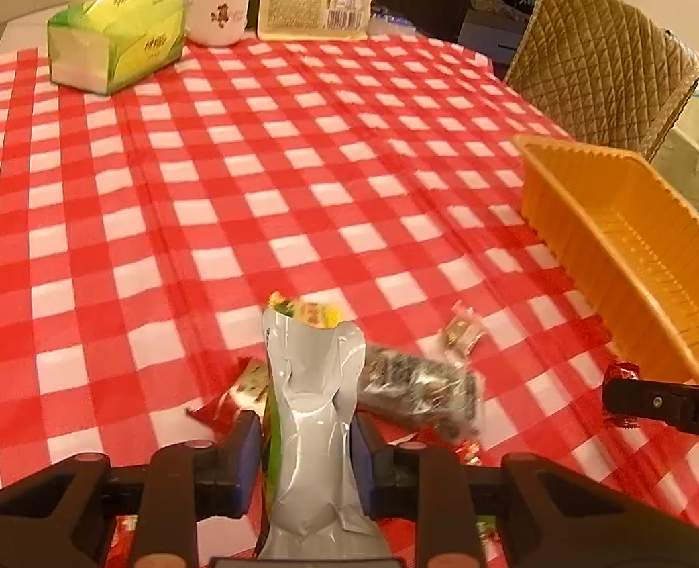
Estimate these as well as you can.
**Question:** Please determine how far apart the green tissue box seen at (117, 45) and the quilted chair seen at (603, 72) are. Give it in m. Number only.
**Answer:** 0.977

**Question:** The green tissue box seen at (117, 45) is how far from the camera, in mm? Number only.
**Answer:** 424

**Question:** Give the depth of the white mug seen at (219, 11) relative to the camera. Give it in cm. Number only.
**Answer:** 55.8

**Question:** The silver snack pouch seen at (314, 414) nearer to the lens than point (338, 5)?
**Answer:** yep

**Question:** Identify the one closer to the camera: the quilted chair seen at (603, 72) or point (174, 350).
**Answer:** point (174, 350)

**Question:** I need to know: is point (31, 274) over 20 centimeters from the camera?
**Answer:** yep

